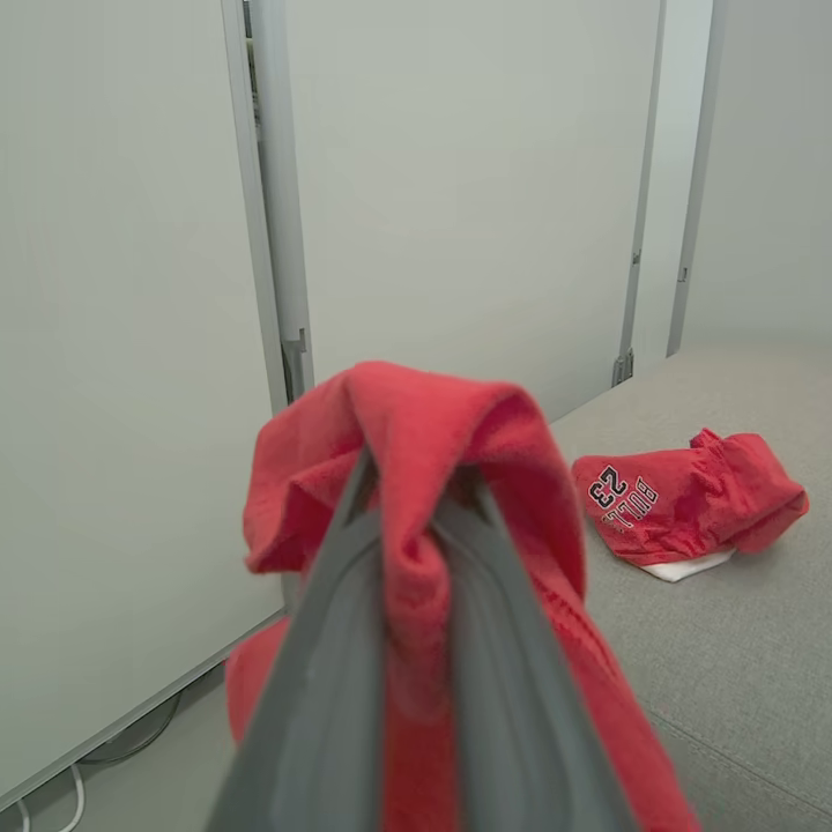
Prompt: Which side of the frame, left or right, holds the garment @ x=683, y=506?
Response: right

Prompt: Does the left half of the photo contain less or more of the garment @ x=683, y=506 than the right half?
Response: less

